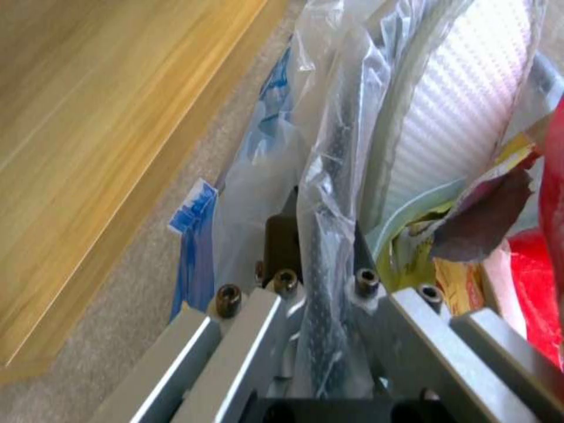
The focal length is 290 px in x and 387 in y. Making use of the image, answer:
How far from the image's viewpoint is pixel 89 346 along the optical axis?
37.9 centimetres

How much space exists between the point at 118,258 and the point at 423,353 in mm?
426

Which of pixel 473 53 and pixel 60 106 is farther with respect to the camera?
pixel 60 106

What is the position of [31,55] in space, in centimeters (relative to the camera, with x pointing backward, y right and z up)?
(-36.4, -31.9, 15.1)

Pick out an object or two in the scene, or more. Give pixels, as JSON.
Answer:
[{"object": "clear bag", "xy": [277, 146]}]

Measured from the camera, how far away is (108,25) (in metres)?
0.395

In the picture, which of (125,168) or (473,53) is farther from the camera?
(125,168)

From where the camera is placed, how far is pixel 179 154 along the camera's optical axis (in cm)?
43.3

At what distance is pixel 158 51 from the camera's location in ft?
1.313

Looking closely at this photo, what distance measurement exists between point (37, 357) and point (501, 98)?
46.4 cm

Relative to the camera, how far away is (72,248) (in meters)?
0.319

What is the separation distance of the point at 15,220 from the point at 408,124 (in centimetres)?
39.7

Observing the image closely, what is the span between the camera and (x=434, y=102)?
5.10 inches

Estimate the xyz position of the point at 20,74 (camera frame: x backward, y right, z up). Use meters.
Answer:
(-0.356, -0.325, 0.129)

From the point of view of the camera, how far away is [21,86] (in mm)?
352

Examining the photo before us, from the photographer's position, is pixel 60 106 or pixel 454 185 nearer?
pixel 454 185

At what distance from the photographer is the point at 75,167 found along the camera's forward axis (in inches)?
13.38

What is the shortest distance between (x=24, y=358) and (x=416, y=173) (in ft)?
1.320
